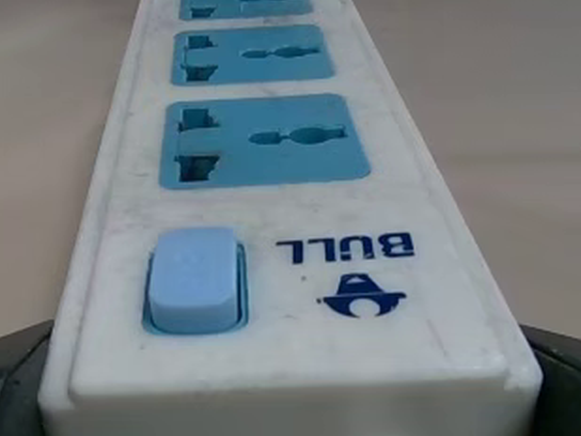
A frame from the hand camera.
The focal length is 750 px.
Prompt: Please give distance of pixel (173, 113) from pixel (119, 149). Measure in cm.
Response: 1.5 centimetres

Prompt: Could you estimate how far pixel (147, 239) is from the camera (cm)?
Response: 10.1 centimetres

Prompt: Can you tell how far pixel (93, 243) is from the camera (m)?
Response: 0.102 metres

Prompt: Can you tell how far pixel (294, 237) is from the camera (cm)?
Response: 10.1 centimetres

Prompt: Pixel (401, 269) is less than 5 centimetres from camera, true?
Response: no

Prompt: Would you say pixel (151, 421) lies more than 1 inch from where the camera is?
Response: yes

